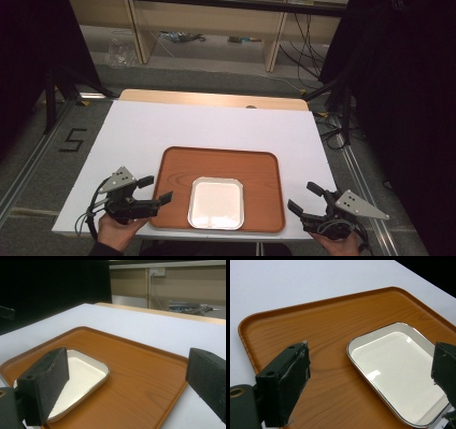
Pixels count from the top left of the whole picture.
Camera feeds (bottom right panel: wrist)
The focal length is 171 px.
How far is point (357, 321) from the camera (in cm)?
32.6
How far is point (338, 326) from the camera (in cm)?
30.3
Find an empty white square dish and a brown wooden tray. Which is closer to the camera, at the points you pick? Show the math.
Empty white square dish: pixel (396, 363), depth ≈ 27.4 cm
Brown wooden tray: pixel (321, 319), depth ≈ 30.3 cm
Compare the depths: 27.4 < 30.3
Answer: empty white square dish
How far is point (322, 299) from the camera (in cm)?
35.1
